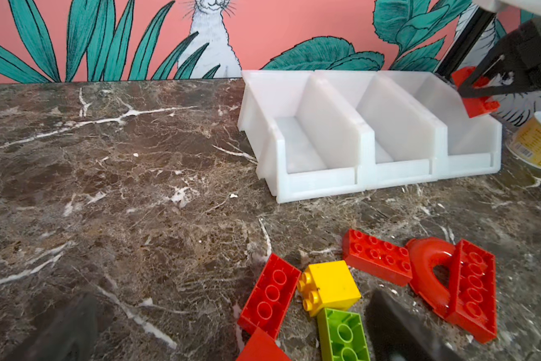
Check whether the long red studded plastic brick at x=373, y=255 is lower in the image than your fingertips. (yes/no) no
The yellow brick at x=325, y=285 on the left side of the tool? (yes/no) no
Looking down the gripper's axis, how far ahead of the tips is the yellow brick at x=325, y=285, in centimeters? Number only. 10.9
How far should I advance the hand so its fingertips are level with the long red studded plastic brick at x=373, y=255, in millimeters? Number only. 152
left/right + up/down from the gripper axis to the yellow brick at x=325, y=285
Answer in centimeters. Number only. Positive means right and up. [8.7, -12.9]
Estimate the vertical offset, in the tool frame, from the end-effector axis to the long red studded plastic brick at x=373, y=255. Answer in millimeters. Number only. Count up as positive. -142
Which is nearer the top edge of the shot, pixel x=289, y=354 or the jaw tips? the jaw tips
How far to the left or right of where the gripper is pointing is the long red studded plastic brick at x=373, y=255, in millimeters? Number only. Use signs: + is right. 153
